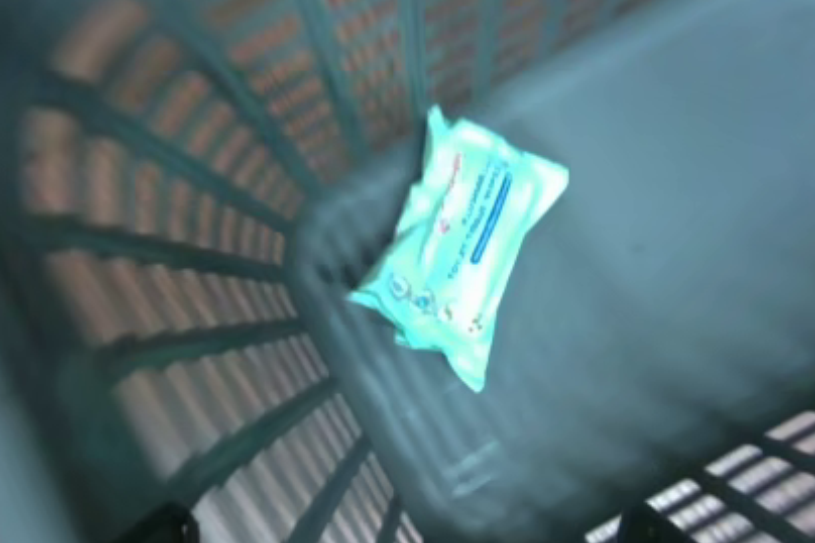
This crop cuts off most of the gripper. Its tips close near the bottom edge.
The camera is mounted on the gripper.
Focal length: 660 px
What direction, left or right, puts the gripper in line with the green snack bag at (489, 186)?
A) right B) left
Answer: A
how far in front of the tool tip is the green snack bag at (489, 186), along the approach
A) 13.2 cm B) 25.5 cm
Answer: B
